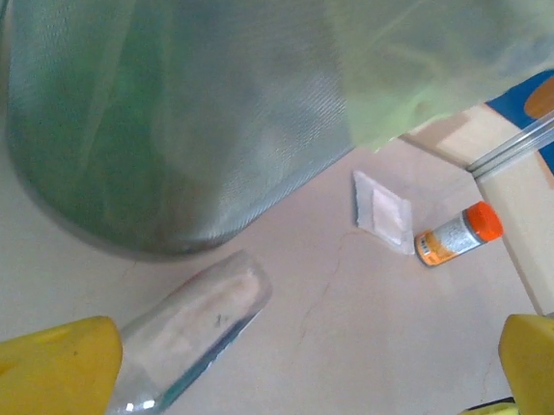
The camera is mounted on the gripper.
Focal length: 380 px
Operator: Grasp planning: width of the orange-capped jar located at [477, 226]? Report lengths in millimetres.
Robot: 44 millimetres
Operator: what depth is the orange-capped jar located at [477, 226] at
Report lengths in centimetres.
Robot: 48.0 centimetres
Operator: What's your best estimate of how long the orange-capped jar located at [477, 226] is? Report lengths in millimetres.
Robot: 115 millimetres
